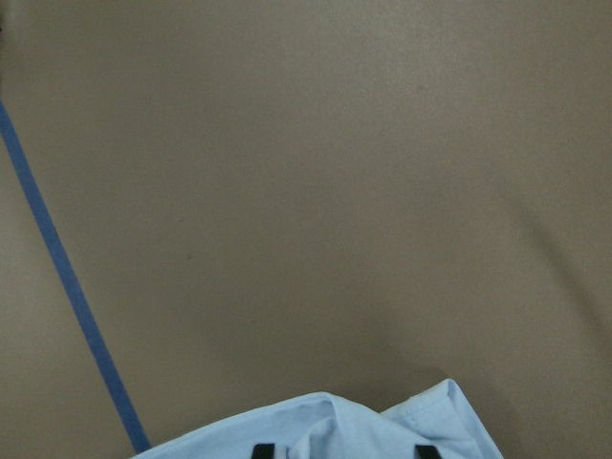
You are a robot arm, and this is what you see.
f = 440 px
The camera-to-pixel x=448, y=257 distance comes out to 8.2 in.
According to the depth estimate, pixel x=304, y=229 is 9.0 in from the camera.
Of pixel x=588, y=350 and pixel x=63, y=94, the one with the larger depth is pixel x=63, y=94.
